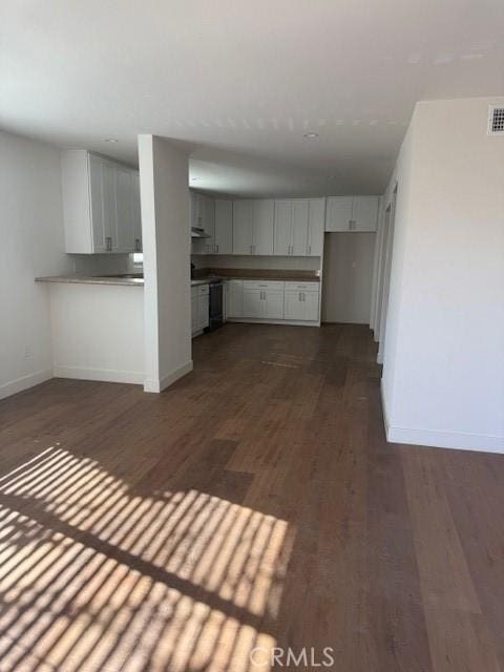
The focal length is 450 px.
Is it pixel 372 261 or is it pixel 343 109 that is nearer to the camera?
pixel 343 109

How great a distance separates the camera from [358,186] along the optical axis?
695 centimetres

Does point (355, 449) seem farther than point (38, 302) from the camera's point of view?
No

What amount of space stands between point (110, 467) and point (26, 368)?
220 centimetres

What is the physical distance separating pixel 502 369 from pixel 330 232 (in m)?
5.90

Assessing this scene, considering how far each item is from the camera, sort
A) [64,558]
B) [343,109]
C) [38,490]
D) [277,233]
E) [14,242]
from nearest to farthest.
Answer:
[64,558], [38,490], [343,109], [14,242], [277,233]

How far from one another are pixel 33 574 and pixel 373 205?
7.71m

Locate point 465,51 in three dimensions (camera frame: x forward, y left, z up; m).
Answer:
(2.27, -1.09, 1.45)

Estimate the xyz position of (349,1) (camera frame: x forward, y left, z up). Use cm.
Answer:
(184, -40, 138)

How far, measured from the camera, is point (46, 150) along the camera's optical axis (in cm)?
464

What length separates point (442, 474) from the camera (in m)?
2.97

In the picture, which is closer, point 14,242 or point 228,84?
point 228,84

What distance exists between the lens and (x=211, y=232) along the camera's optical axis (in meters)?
8.84

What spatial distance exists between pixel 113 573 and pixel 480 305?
111 inches

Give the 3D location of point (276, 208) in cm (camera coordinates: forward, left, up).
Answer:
(861, -48, 246)

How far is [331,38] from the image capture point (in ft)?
7.10

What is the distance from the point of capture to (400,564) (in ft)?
6.89

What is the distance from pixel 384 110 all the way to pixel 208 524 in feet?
9.94

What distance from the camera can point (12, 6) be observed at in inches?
76.7

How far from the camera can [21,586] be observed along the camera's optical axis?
1.92 metres

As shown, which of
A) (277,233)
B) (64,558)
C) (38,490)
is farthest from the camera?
(277,233)

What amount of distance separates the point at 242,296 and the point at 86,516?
21.9 ft

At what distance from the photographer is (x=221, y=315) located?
8.48 m
